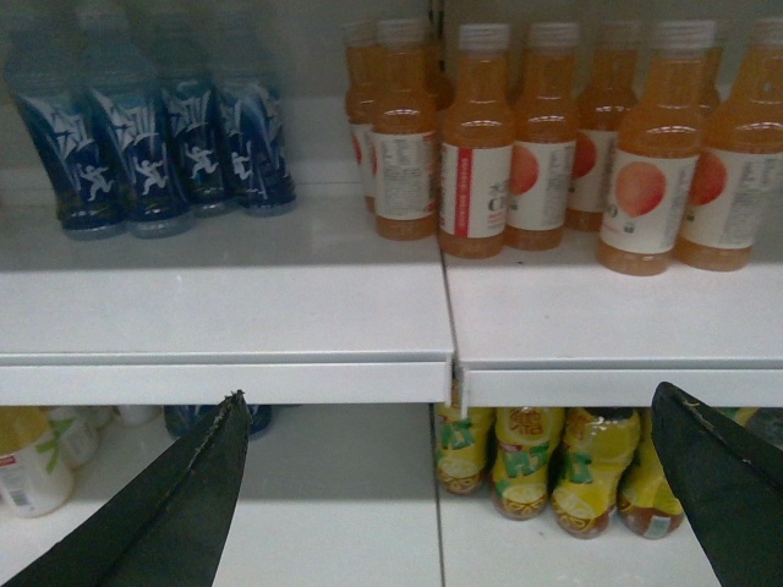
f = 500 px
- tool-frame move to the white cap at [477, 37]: Right by 0.053 meters, up by 0.057 meters, forward by 0.359 meters.
